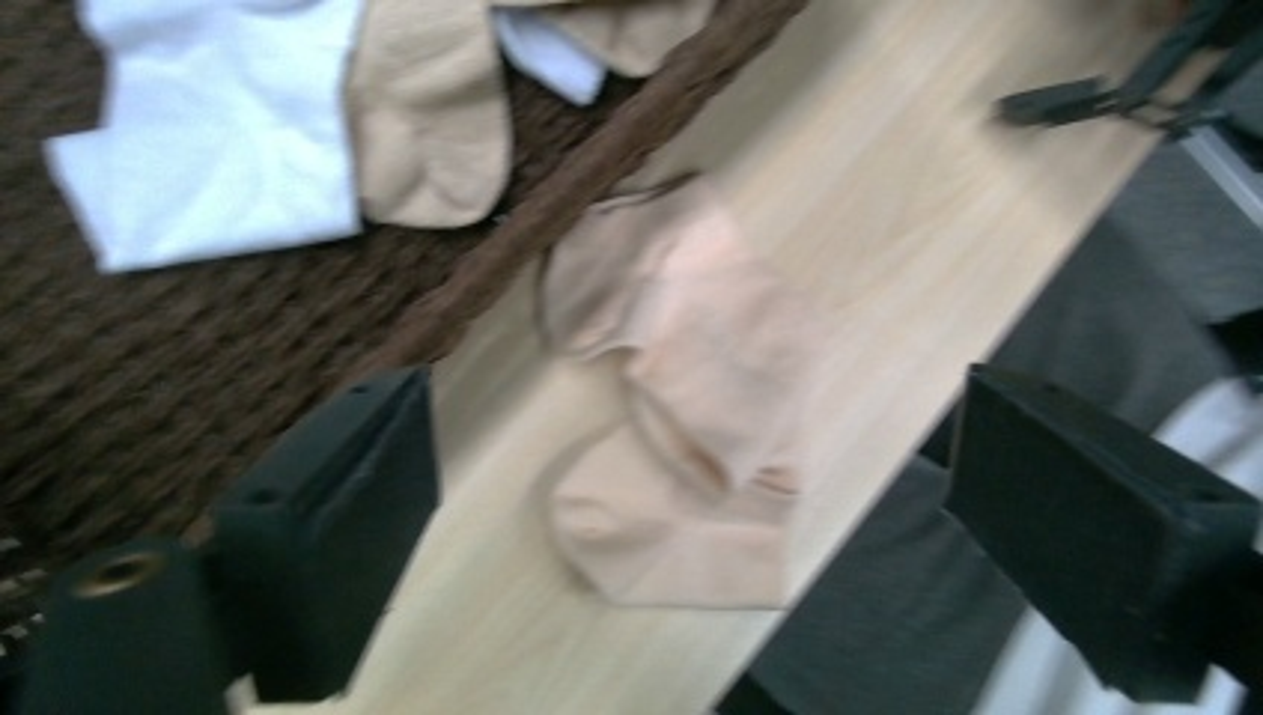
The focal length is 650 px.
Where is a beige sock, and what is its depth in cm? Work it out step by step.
Pixel: (427, 99)
Edges: (352, 114), (507, 114)
Size in pixels = 507 − 352 = 155 px
Physical size ≈ 5.4 cm
Depth = focal length × physical size / size in pixels = 650 × 5.4 / 155 = 22.6 cm
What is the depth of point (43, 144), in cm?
22.1
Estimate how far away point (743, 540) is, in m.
0.274
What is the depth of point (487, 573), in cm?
25.2
